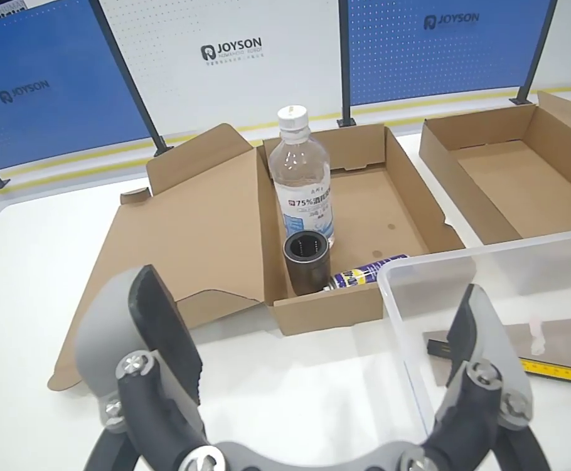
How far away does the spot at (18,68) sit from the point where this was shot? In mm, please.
2127 mm.
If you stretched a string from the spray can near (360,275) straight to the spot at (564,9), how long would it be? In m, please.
2.928 m.
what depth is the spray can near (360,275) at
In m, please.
0.322 m.
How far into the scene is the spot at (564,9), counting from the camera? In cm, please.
190.2 cm.
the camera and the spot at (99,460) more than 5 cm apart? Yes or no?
Yes.
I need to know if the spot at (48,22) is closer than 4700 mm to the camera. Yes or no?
Yes.
